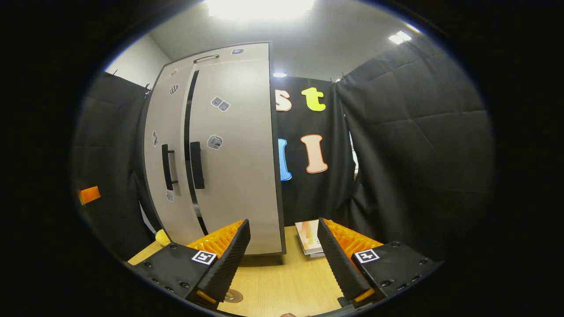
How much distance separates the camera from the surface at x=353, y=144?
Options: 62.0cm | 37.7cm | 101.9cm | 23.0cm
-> 101.9cm
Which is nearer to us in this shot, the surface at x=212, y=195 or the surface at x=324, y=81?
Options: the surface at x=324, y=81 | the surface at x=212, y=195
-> the surface at x=212, y=195
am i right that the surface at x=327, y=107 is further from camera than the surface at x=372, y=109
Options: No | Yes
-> Yes
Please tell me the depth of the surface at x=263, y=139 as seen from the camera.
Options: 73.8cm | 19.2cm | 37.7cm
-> 37.7cm
